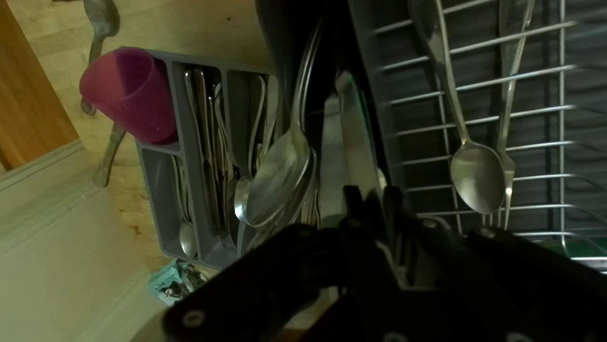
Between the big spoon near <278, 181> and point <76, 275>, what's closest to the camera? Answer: the big spoon near <278, 181>
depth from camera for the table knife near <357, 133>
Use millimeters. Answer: around 182 mm
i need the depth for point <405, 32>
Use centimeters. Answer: around 27.6 cm
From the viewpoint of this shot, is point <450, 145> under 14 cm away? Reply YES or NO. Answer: NO
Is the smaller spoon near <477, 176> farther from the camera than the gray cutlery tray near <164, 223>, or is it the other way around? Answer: the gray cutlery tray
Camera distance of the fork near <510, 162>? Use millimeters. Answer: around 296 mm
